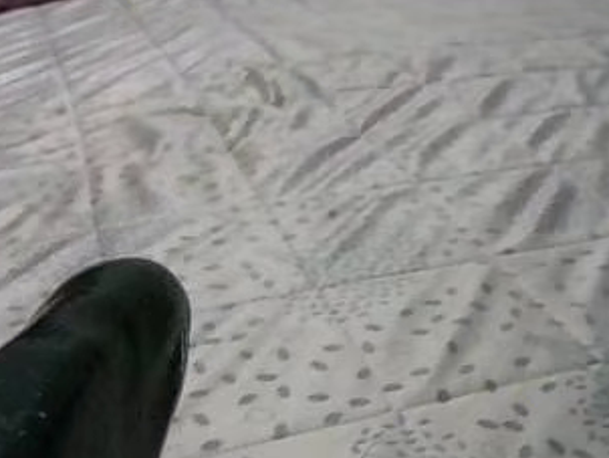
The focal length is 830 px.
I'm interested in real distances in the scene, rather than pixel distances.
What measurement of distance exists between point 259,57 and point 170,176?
273 mm

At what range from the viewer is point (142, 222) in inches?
19.39

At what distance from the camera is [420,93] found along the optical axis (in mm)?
679

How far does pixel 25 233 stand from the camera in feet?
1.598

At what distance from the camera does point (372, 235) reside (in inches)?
18.33

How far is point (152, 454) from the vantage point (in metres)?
0.095

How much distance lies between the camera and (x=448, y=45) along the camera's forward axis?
0.805 metres

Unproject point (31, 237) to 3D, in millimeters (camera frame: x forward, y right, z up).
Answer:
(484, -153, -5)

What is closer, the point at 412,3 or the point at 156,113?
the point at 156,113

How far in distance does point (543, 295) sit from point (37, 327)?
1.148 ft

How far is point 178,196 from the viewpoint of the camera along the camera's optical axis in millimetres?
522

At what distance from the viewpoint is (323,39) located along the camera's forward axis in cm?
83.9

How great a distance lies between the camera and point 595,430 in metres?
0.310

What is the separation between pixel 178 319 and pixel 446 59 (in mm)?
698

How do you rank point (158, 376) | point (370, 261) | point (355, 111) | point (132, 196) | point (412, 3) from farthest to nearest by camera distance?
point (412, 3), point (355, 111), point (132, 196), point (370, 261), point (158, 376)

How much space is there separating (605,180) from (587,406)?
0.237 metres

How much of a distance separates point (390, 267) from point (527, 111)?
0.270 meters

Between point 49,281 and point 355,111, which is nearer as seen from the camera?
point 49,281

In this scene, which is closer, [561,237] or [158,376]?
[158,376]

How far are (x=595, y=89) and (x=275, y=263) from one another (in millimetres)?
382

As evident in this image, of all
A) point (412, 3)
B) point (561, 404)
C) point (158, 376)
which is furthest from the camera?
point (412, 3)

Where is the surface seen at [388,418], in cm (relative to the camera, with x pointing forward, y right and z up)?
(32.5, 3.4, -7.7)

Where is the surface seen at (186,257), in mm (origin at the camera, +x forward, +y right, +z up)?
(452, -63, -16)
